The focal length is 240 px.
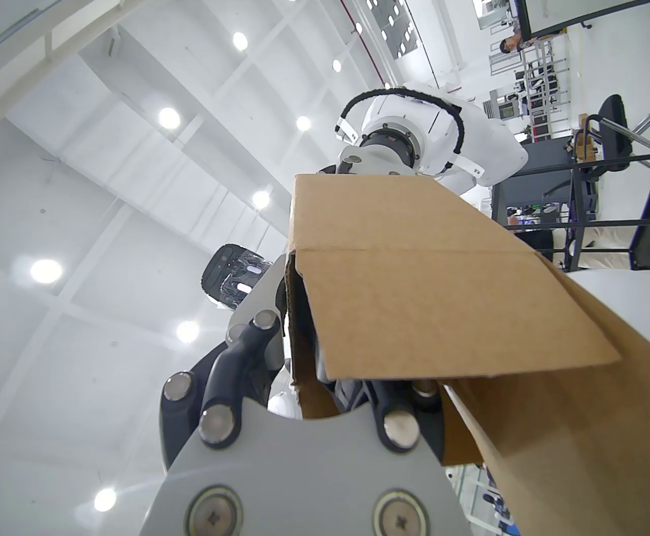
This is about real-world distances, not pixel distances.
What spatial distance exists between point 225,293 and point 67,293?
456.2 cm

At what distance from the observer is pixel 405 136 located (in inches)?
9.15

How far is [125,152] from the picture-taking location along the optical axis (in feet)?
11.252

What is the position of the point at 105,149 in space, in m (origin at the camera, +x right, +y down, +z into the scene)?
(-2.970, -1.608, 3.306)

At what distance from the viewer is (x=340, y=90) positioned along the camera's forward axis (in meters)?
5.932

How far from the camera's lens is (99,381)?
11.881 ft

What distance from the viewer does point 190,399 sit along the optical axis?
70mm

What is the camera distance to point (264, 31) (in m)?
4.653

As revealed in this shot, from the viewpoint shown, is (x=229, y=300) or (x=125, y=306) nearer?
(x=229, y=300)

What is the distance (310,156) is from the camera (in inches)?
200.93

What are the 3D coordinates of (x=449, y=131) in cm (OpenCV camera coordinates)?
(14.2, -13.9, 24.9)

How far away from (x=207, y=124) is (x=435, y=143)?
15.651 feet

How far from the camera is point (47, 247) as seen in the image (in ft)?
11.093

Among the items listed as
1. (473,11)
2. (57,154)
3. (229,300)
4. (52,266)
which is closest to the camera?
(229,300)

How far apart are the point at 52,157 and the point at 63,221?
97.7 centimetres

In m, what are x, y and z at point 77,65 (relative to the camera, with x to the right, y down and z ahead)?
(-3.231, -2.696, 2.969)

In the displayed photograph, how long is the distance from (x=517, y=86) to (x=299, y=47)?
506.9 cm

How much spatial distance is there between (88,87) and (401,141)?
193.25 inches

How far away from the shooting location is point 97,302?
3.694 metres

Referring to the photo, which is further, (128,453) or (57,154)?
(128,453)

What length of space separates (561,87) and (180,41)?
24.054ft

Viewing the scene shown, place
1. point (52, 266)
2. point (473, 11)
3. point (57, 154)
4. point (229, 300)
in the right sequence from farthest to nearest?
point (473, 11) → point (52, 266) → point (57, 154) → point (229, 300)

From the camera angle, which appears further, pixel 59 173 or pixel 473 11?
pixel 473 11
